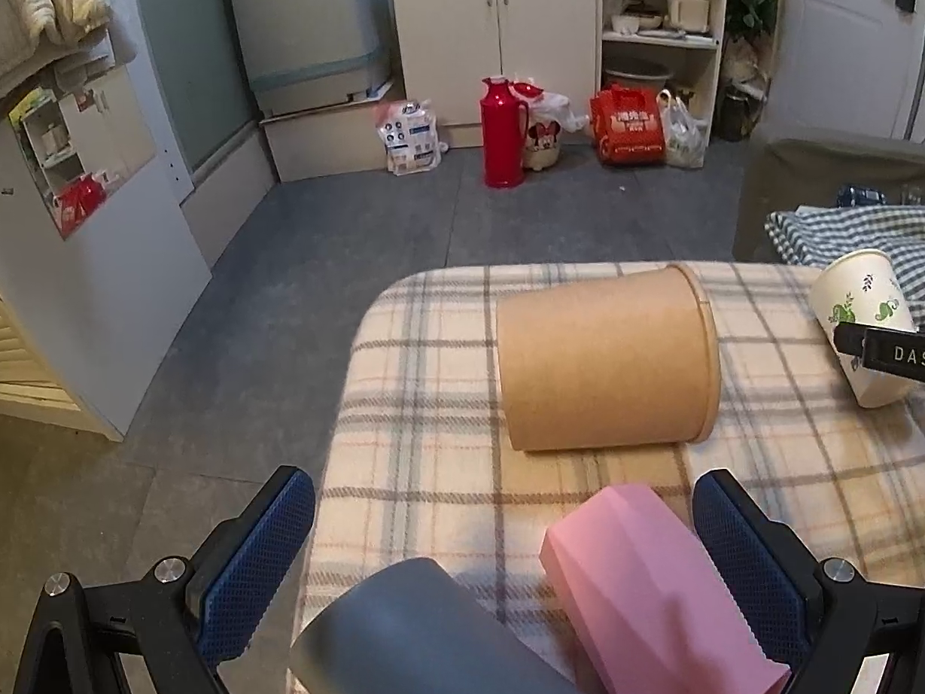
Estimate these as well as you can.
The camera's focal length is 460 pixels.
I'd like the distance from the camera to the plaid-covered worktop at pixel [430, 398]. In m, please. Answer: ~0.255 m
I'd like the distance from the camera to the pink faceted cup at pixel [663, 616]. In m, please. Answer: ~0.122 m
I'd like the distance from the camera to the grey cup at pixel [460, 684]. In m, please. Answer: ~0.104 m
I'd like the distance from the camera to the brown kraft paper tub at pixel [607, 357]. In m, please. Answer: ~0.177 m
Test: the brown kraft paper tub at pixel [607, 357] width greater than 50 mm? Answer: Yes
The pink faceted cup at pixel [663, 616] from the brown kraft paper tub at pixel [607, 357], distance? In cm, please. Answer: ~9.9 cm
